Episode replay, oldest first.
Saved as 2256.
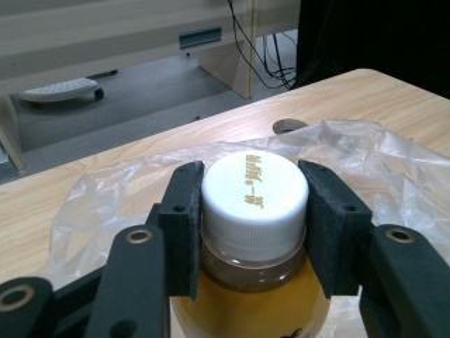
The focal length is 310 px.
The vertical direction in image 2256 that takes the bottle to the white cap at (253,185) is up.
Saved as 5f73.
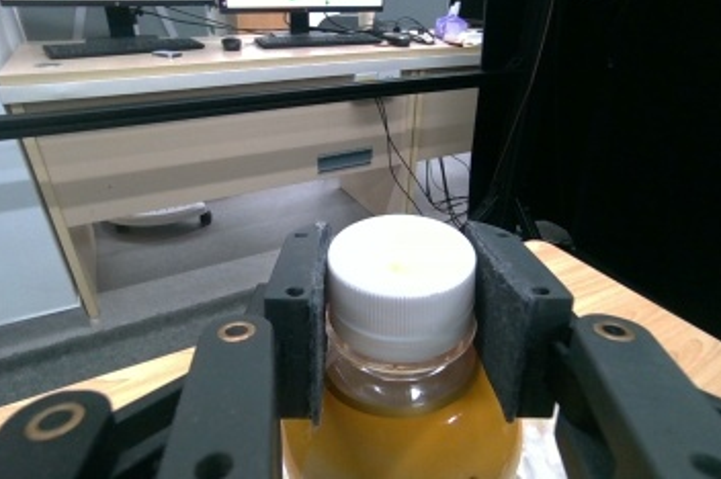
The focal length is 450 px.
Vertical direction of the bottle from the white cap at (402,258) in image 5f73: down
